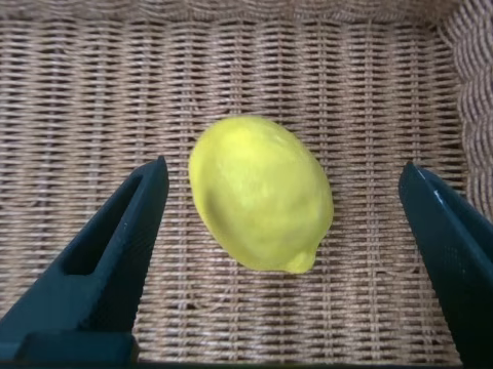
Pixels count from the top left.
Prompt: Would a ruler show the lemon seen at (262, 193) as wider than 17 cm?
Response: No

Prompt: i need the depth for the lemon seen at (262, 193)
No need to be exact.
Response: Around 6 in

